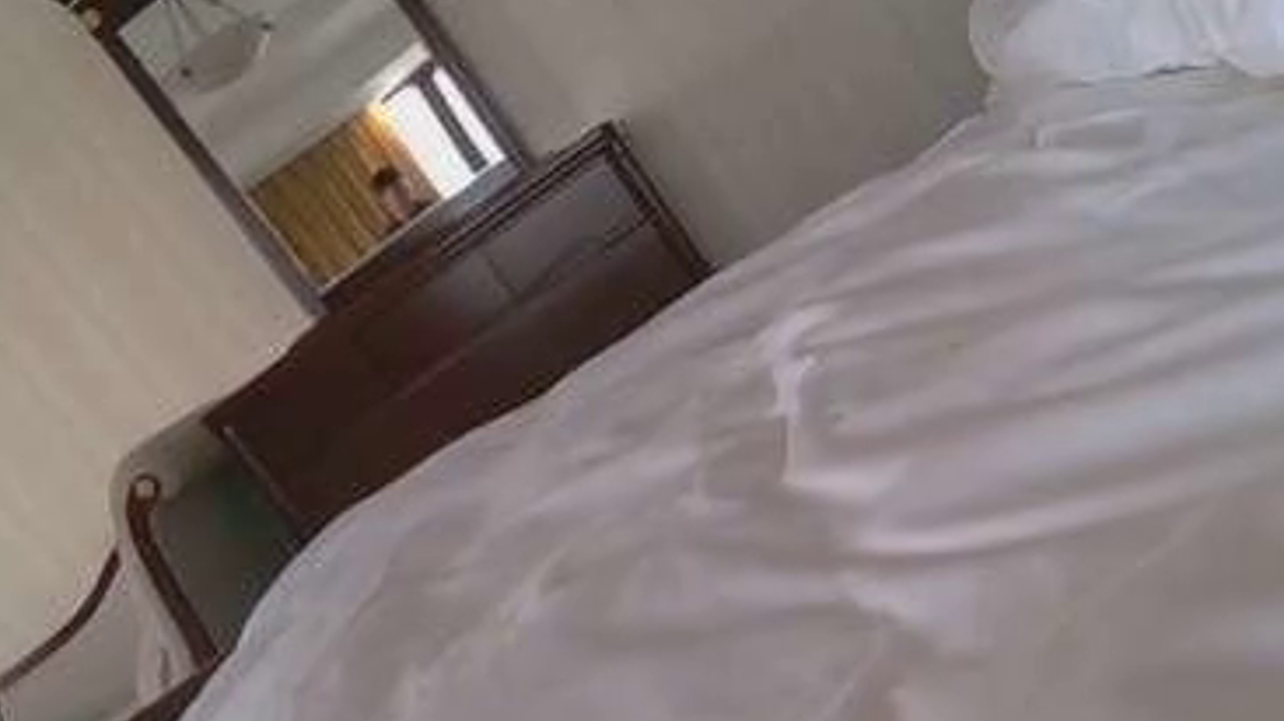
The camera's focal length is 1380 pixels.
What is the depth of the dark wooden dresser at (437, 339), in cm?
322.2
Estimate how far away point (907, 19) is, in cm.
338.4
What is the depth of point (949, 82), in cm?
342.8
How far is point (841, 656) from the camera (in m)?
0.521
